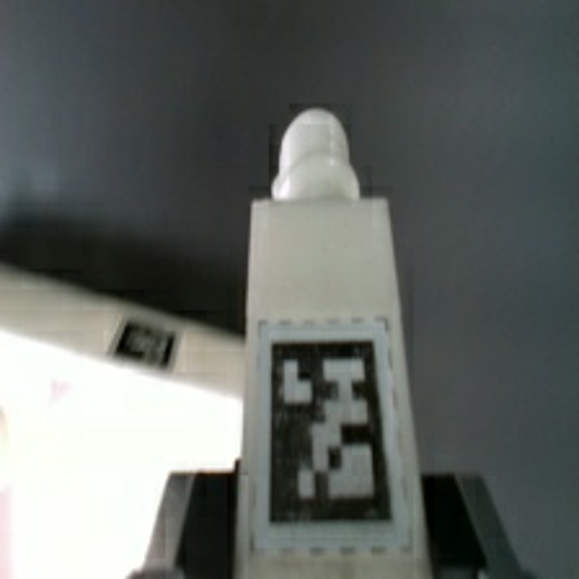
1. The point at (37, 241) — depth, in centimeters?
Depth: 16.9 cm.
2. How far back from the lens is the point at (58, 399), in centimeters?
18.2 cm, roughly.
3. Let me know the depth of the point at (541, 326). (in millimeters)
Depth: 199 mm.
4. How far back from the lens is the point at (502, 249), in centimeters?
I'd say 18.8 cm.
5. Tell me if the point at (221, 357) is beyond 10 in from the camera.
No
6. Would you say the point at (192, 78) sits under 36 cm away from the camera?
Yes
